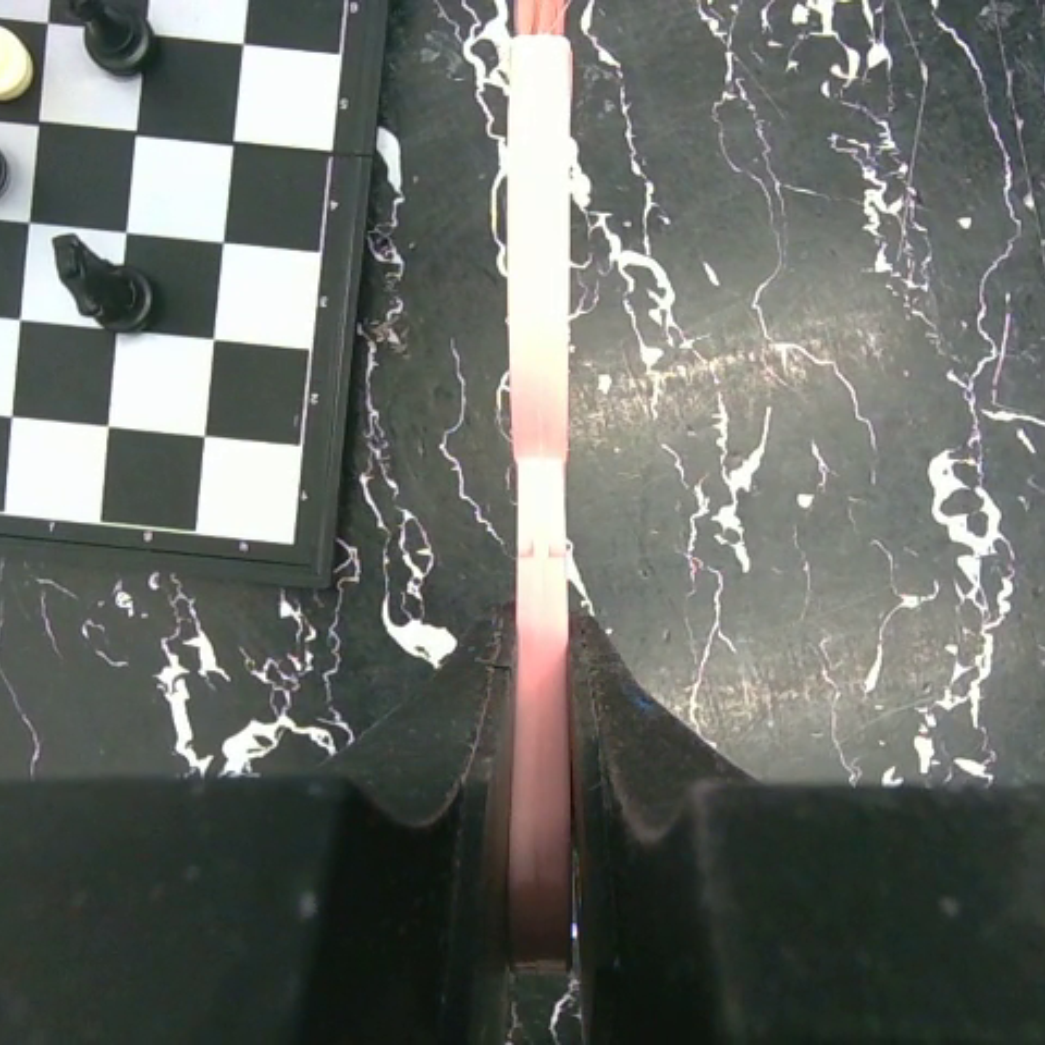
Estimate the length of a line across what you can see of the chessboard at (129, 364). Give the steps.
Real size ~ 17.4 cm
Endpoints: (129, 79), (129, 558)
Size in the image = 558 - 79 = 479 px
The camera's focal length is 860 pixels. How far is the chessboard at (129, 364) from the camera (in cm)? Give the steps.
Distance = focal length * real size / size in the image = 860 * 17.4 / 479 = 31.2 cm
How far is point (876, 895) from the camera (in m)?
0.031
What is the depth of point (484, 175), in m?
0.330
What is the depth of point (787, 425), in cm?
33.3
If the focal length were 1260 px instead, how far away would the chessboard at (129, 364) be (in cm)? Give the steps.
Distance = focal length * real size / size in the image = 1260 * 17.4 / 479 = 45.8 cm
